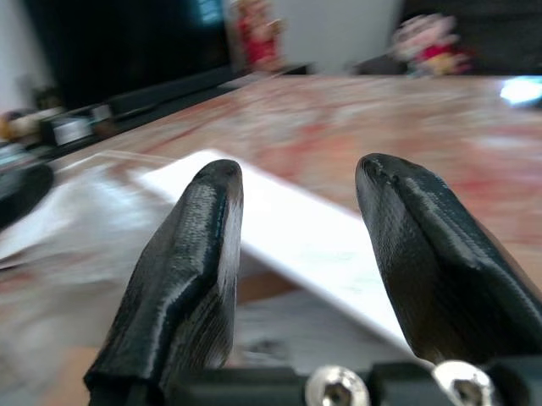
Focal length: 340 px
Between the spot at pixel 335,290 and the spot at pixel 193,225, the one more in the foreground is the spot at pixel 193,225.
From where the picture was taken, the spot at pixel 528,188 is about 319 mm away.
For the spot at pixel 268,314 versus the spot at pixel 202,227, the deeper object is the spot at pixel 268,314.
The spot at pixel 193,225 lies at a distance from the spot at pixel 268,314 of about 162 mm.
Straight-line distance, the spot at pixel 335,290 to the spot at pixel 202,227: 108 mm.
